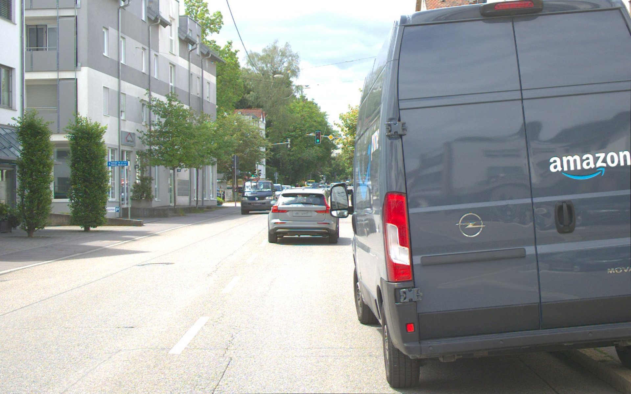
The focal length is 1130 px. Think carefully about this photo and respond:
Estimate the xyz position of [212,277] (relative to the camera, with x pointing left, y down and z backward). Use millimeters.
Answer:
(1767, 1469, -19692)

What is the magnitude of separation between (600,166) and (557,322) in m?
1.06

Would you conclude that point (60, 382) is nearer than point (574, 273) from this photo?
No

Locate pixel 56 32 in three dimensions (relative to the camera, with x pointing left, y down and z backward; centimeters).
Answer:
(1223, -759, -5351)

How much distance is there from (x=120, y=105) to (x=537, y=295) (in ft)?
163

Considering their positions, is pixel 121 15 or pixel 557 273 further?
pixel 121 15

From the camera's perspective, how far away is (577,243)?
7433mm

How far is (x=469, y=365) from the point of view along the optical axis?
25.4ft

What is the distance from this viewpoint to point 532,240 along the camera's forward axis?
24.6 ft

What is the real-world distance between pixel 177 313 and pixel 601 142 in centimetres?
780

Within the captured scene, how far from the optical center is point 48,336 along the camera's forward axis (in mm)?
12029

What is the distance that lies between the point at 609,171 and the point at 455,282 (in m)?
1.25

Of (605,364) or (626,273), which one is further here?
(605,364)

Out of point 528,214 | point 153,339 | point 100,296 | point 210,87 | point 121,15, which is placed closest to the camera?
point 528,214

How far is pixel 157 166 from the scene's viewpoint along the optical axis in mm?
62856

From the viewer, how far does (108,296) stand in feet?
54.0

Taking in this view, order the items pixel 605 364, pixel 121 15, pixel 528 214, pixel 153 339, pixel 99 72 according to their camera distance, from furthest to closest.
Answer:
pixel 121 15, pixel 99 72, pixel 153 339, pixel 605 364, pixel 528 214

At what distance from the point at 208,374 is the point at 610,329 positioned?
11.2 feet

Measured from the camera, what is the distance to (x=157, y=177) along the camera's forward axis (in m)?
57.2

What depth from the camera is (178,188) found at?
6784cm

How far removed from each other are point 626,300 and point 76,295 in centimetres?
1087

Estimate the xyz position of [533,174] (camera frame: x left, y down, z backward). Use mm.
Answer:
(-1461, -119, -7467)

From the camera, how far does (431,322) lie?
7.44 metres
